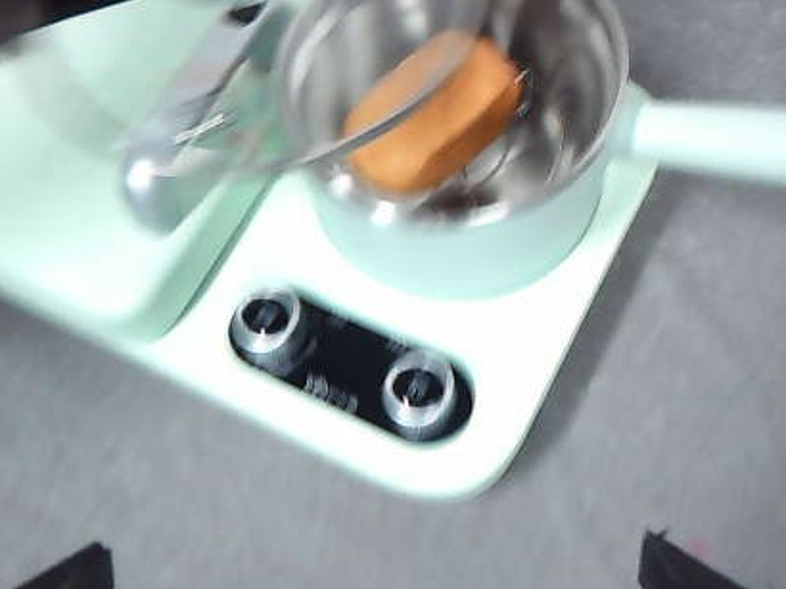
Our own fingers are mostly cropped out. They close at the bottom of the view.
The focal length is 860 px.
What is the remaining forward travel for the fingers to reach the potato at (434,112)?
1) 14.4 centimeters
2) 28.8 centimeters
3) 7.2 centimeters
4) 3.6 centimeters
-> 2)
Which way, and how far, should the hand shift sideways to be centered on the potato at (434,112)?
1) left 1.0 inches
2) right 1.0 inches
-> 2)
